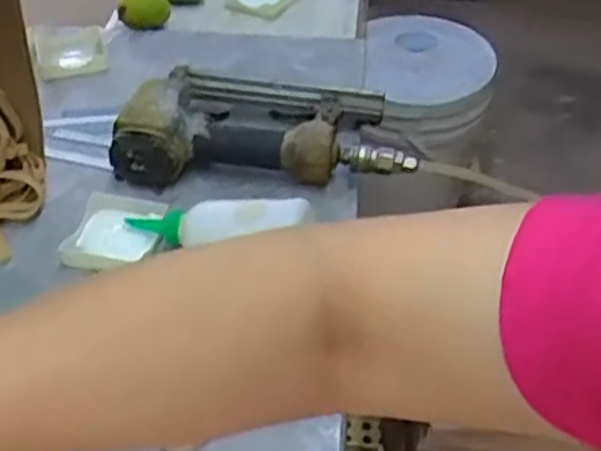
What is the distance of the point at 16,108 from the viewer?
2.162ft

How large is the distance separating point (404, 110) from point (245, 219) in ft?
2.652

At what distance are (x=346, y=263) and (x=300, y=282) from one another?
0.75 inches

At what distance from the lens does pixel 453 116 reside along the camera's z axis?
1.321m

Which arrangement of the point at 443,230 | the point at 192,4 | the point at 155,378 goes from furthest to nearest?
the point at 192,4 > the point at 155,378 > the point at 443,230

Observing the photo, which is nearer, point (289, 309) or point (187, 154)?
point (289, 309)

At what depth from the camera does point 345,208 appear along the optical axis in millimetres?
694

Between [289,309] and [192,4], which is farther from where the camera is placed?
[192,4]

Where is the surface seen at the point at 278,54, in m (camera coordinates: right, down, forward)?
(-0.024, -0.188, 0.876)

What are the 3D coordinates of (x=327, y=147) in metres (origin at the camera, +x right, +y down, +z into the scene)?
(0.023, -0.066, 0.684)

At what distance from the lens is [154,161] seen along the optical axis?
67.8cm

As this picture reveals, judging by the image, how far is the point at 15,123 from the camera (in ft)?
2.182

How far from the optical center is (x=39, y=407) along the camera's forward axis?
30.0cm

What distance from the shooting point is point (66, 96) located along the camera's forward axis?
81.7 centimetres

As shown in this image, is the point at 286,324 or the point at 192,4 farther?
the point at 192,4

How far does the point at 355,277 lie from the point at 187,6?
74.5cm

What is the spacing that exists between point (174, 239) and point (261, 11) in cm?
40.8

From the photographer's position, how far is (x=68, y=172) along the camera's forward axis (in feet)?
2.401

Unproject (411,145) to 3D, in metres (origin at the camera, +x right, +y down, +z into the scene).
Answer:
(0.191, -0.139, 1.391)

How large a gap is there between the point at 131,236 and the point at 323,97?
0.766 feet

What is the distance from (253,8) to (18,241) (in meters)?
0.425

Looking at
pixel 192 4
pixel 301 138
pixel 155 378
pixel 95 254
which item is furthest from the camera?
pixel 192 4

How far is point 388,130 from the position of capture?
1341 millimetres
